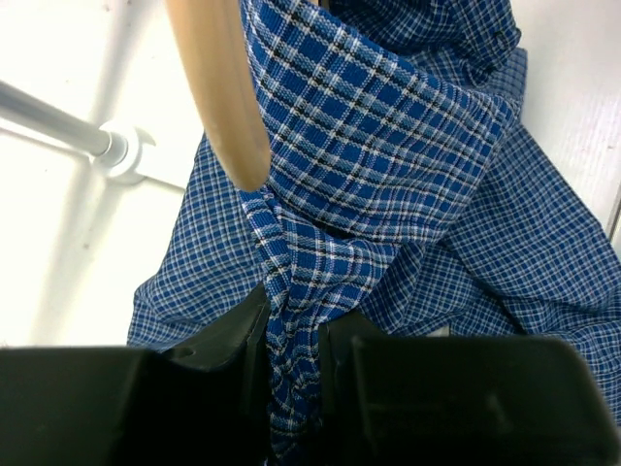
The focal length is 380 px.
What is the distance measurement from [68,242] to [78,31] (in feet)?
0.759

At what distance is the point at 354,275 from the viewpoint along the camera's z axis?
11.3 cm

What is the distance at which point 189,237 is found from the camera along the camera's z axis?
22.3cm

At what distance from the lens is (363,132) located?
0.110 m

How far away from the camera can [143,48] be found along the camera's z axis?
0.396 m

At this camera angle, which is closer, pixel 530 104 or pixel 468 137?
pixel 468 137

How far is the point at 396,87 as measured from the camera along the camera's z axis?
10.4 cm

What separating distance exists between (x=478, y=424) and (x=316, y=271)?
0.259ft

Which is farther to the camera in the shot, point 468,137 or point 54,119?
point 54,119

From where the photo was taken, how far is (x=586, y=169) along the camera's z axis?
0.994ft

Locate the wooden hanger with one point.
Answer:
[218,87]

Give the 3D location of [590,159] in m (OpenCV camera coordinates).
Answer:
(0.230, -0.059, 0.303)

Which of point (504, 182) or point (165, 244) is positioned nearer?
point (504, 182)

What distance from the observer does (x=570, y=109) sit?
0.309 metres

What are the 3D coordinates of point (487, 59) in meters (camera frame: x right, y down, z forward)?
(0.112, -0.107, 0.233)

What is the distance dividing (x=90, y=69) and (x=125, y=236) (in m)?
0.188

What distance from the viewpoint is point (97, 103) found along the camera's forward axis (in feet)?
1.325

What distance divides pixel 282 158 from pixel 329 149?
0.014 m
